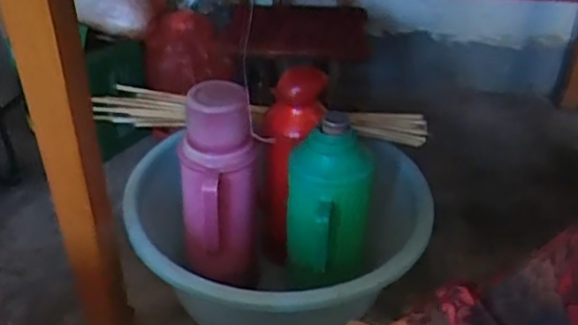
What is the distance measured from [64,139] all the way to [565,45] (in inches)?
41.15

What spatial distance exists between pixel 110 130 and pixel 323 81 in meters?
0.441

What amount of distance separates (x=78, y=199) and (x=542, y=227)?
823 millimetres

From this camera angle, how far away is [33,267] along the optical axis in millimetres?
1011

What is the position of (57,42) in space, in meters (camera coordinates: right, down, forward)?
(-0.246, -0.127, 0.614)

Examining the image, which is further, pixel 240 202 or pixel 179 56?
pixel 179 56

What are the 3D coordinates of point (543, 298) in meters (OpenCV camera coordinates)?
(0.128, 0.068, 0.292)

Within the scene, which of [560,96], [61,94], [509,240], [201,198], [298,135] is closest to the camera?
[61,94]

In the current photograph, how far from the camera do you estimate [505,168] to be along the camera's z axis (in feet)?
3.809

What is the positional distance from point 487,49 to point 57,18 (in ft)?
3.040

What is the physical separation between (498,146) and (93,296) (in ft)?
2.690

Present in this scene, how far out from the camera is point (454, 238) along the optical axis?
40.81 inches

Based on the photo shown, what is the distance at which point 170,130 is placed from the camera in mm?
1022

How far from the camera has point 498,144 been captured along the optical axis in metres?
1.177

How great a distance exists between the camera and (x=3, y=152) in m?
1.181

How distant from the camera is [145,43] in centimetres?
123.0

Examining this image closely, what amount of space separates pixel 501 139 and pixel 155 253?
0.754m

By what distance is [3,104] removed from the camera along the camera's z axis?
1.118 metres

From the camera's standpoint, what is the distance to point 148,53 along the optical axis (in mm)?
1248

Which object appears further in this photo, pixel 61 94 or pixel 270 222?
pixel 270 222

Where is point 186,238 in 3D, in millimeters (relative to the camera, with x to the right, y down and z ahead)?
(-161, 119, 914)

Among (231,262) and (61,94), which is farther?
(231,262)

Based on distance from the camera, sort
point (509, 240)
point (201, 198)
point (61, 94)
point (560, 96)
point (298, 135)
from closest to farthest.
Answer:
point (61, 94) → point (201, 198) → point (298, 135) → point (509, 240) → point (560, 96)
